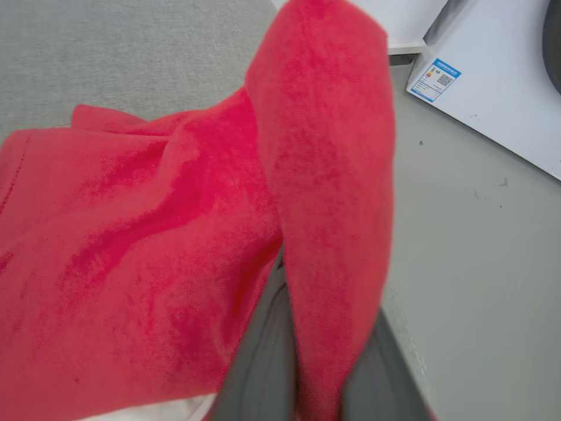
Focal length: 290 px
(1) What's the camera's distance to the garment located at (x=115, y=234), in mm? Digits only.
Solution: 129
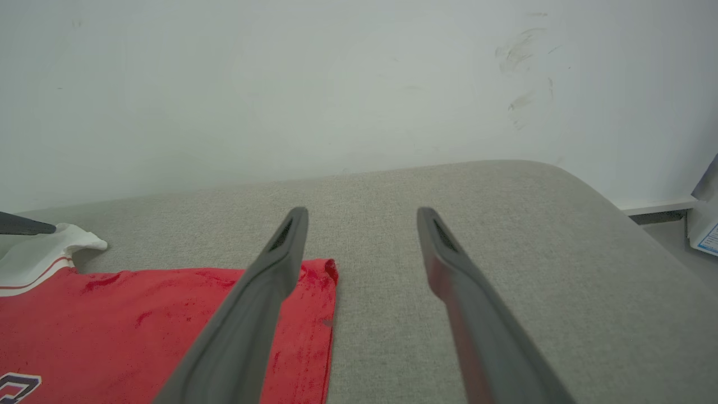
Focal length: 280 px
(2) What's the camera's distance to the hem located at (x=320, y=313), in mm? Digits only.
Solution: 203
